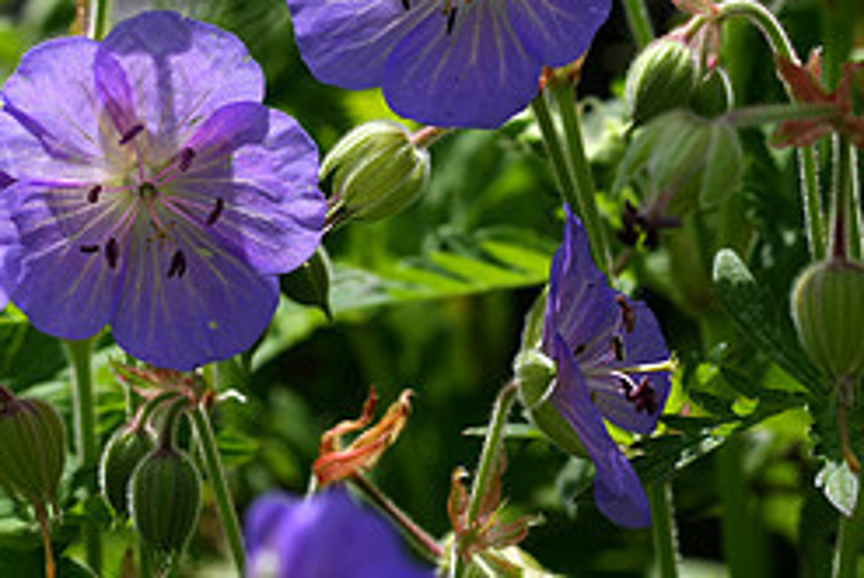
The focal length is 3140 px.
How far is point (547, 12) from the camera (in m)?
0.331
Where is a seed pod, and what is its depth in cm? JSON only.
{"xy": [841, 313], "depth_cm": 31.7}
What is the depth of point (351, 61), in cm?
33.6
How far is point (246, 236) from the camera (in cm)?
32.6
